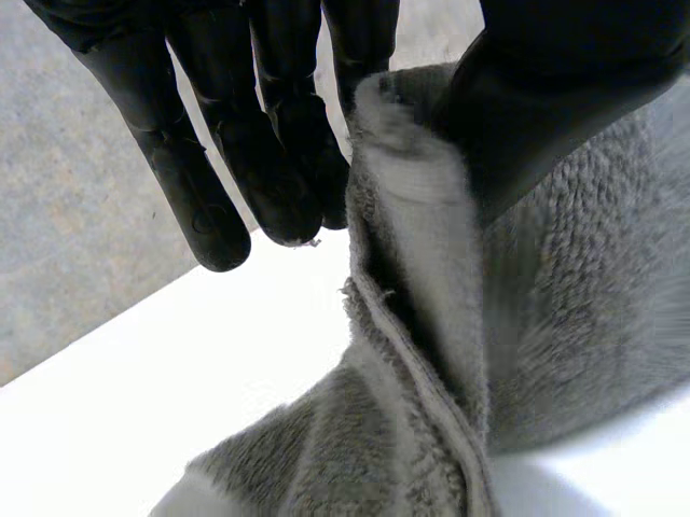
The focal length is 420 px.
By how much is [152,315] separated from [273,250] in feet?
0.607

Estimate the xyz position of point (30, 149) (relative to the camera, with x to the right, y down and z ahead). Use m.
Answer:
(-0.413, -0.148, 0.549)

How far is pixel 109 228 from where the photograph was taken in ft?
1.977

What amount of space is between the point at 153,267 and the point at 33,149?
0.215 metres

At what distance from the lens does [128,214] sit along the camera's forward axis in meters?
0.611

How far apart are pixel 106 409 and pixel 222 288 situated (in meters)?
0.192

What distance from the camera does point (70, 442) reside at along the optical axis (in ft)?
1.295

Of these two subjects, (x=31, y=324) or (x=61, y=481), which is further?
(x=31, y=324)

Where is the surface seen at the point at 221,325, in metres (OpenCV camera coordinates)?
(-0.137, 0.070, 0.466)

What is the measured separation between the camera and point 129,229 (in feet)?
2.017

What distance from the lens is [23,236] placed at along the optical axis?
559 millimetres

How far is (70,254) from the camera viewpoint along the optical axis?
58.5cm

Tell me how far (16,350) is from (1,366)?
0.027 meters

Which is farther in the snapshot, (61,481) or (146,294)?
(146,294)

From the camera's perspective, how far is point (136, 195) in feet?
2.008

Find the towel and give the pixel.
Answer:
(415, 215)

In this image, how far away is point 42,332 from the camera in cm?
58.3
